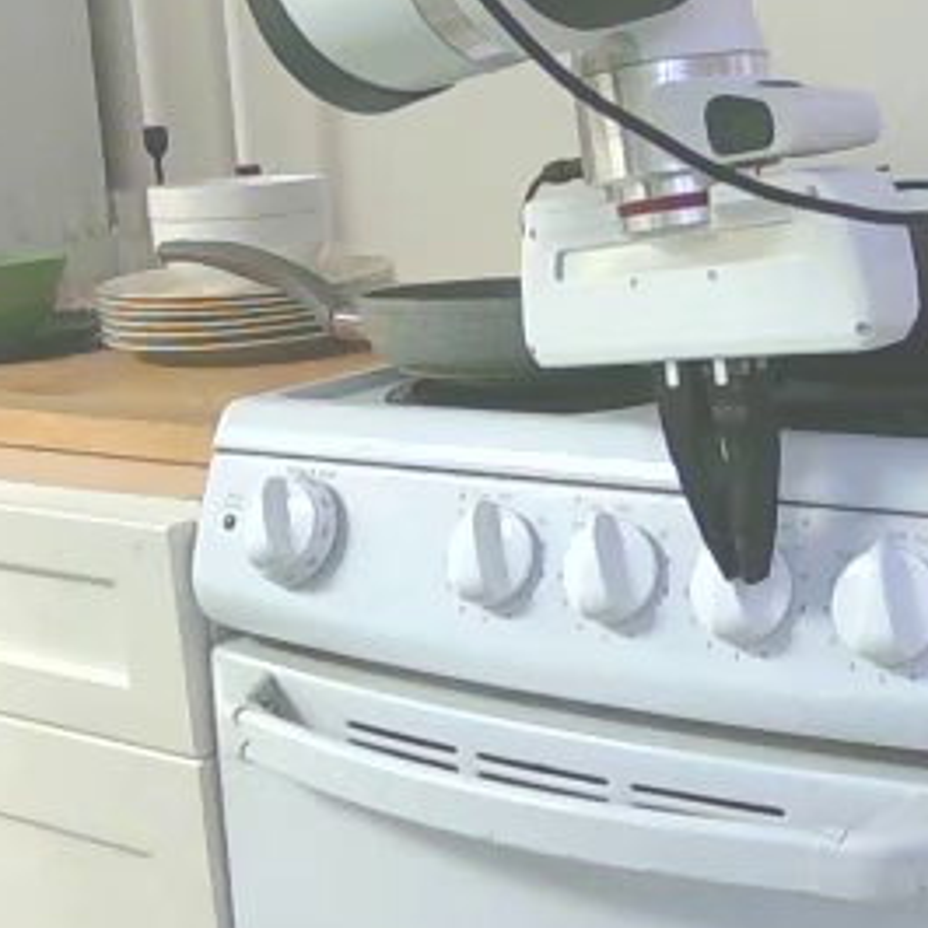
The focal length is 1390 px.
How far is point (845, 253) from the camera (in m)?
0.529
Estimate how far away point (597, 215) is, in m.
0.620
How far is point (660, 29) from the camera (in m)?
0.556
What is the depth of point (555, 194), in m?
0.657
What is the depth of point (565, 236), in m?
0.635
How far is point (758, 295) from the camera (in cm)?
56.5
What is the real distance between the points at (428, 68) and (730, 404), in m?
0.187
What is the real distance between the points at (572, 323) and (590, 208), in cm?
5.5
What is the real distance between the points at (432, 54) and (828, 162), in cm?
15.7
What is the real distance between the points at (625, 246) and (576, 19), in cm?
13.8
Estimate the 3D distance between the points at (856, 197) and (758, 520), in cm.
15.6
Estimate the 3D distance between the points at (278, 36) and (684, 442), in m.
0.241
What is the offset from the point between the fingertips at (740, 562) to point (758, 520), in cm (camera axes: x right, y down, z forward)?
0.7, -2.0, -0.8
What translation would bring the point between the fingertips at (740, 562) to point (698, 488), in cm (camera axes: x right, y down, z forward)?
-1.9, -3.3, -0.4
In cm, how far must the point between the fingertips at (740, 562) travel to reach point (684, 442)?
5.8
